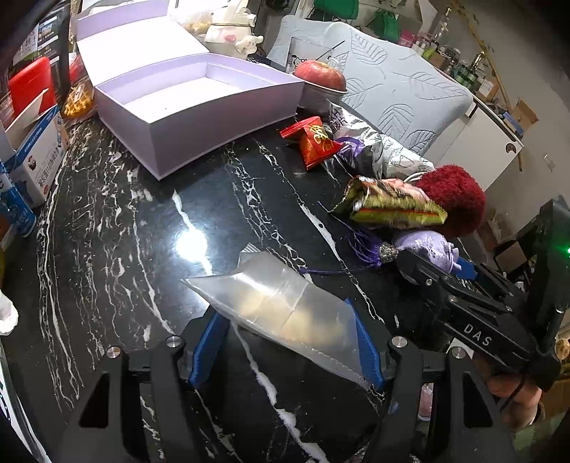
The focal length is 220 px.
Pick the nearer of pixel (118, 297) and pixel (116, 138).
pixel (118, 297)
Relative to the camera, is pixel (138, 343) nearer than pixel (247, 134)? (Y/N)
Y
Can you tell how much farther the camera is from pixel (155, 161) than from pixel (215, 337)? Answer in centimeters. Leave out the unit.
6.4
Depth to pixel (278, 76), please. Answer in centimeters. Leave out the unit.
25.2
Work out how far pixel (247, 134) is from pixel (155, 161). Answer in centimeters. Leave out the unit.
11.7
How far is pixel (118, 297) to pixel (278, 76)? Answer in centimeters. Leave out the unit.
32.6
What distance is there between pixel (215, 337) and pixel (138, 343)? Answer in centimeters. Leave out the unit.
6.3
